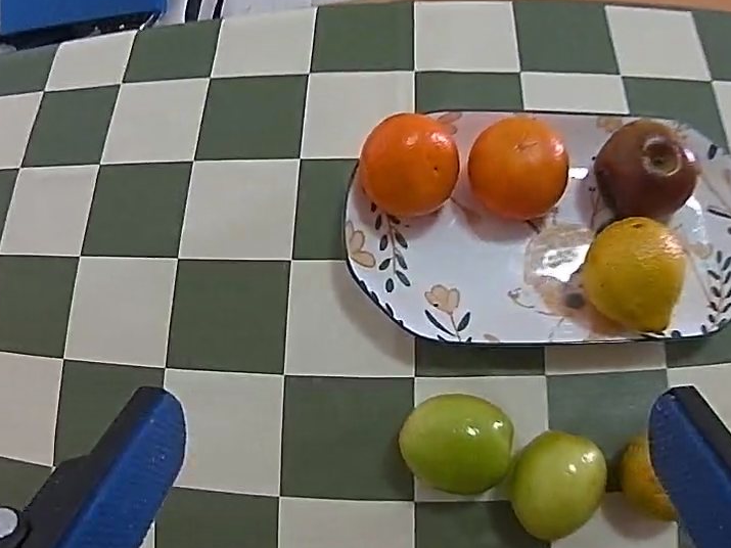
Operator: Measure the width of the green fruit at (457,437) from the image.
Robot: It's about 61 mm across.
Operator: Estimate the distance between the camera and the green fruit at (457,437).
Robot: The green fruit at (457,437) sits about 317 mm away.
